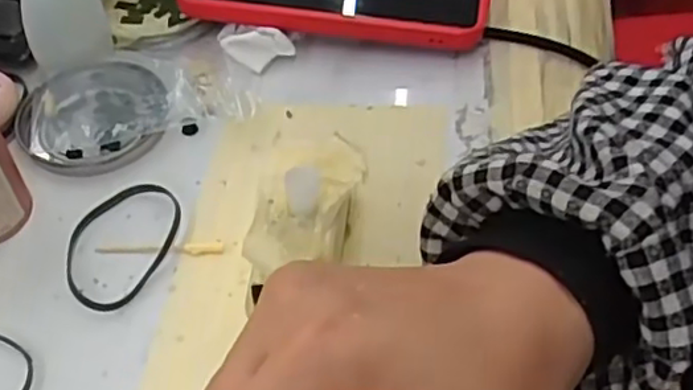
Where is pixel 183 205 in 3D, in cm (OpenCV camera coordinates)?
(-7.7, 0.5, 34.8)

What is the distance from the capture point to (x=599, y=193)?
0.730 ft

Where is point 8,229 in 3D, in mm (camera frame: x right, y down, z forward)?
(-158, 16, 337)

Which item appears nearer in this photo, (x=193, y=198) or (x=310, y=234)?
(x=310, y=234)

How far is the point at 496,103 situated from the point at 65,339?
23.7 centimetres

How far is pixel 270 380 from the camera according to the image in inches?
6.77

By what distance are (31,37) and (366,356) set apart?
0.31 metres

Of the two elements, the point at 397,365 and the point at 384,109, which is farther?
the point at 384,109

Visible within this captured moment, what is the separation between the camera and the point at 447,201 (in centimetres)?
26.4

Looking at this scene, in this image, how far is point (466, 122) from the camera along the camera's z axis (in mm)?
389

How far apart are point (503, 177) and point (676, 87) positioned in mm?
92

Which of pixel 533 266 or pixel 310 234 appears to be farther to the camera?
pixel 310 234

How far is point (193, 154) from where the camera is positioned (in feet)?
1.21

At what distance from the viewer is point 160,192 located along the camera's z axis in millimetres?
352

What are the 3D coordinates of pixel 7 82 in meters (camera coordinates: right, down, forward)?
(-0.182, -0.061, 0.392)

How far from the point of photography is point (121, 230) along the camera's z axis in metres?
0.34

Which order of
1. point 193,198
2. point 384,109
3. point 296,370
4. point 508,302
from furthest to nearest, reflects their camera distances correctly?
1. point 384,109
2. point 193,198
3. point 508,302
4. point 296,370

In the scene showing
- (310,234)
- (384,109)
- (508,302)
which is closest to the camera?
(508,302)

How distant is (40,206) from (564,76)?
0.27 meters

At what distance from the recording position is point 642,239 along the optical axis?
0.22m

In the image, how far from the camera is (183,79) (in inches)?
15.52

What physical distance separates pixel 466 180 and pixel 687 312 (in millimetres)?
74

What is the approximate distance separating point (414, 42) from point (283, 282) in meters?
0.24
